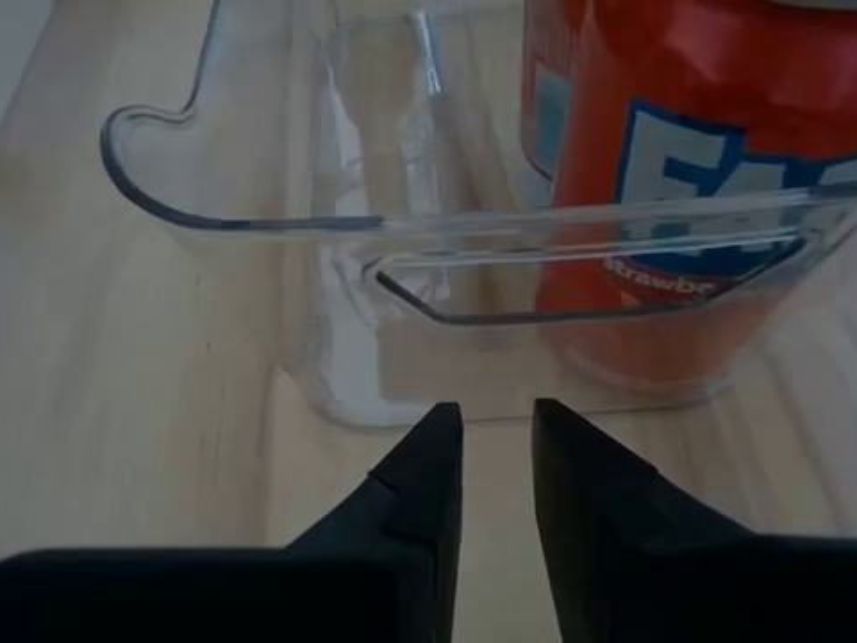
Input: The gripper should point straight at the red can @ (745, 95). How far must it move in each in-plane direction? Roughly is fine. Tell me briefly.
Output: 4 cm right and 6 cm up.
Input: So how far away from us is the red can @ (745, 95) in this picture? Roughly is fine. Tell me briefly.
Output: The red can @ (745, 95) sits about 10 cm away.
